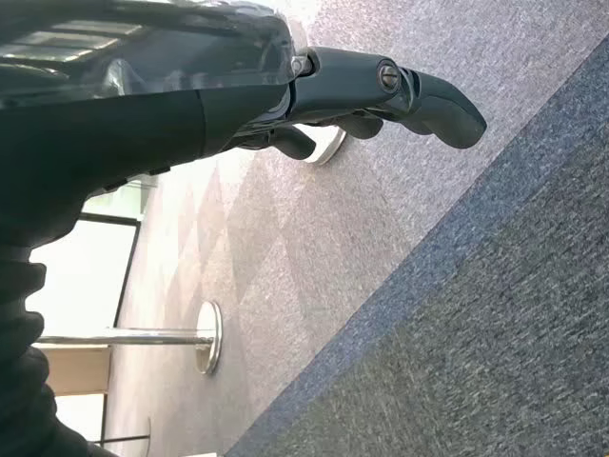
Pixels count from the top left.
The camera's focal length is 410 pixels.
Based on this photo, what's the distance between point 544,135 and point 466,380 in mm? Digits only. Answer: 335
How much distance separates the camera from point 544,135 in mm? Digits only. Answer: 490
Compared with point 565,302, is point 363,283 farther from the camera? Answer: Yes.
How much distance separates the camera from point 466,380 in mm? Digits only. Answer: 550
Distance of point 517,389 from the lens in mm? Digits only. Answer: 489
the depth at point 442,39 in mm? Digits only. Answer: 642
